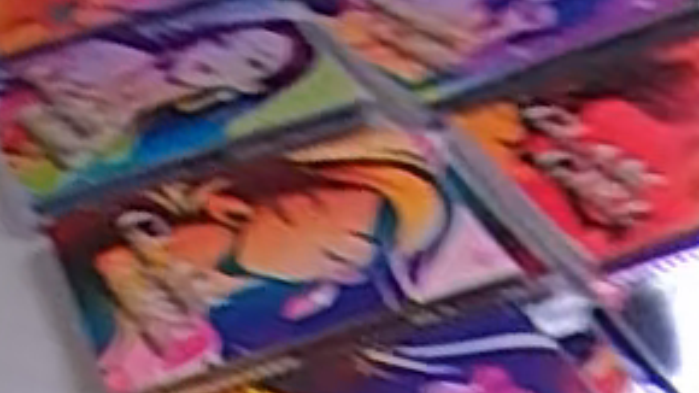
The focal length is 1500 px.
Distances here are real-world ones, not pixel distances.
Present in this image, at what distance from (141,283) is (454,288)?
0.148 meters

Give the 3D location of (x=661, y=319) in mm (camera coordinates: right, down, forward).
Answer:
(137, 54, 668)

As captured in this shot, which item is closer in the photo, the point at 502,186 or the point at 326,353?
the point at 326,353

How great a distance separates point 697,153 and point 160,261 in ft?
0.913

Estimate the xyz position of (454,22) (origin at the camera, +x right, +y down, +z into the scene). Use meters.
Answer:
(0.059, -0.098, 0.862)

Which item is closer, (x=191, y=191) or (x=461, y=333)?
(x=461, y=333)

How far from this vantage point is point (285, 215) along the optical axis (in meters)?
0.748

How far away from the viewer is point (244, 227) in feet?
2.444

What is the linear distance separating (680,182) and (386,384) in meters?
0.207

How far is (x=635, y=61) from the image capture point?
2.735 ft

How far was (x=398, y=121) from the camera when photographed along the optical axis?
2.677 feet

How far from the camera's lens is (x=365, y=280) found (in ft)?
2.326

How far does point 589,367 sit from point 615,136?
167 millimetres

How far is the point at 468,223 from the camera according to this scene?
0.742m

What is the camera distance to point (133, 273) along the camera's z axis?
2.352 ft

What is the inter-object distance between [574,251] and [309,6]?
264mm

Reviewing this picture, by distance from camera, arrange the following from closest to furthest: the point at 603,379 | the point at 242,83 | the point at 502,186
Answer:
the point at 603,379 < the point at 502,186 < the point at 242,83

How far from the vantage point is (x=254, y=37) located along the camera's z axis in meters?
0.884

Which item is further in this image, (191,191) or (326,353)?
(191,191)

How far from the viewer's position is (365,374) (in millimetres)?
653

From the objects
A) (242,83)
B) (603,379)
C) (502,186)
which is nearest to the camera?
(603,379)

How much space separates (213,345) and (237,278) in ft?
0.158

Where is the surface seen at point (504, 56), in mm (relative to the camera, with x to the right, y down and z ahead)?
(87, -78, 850)
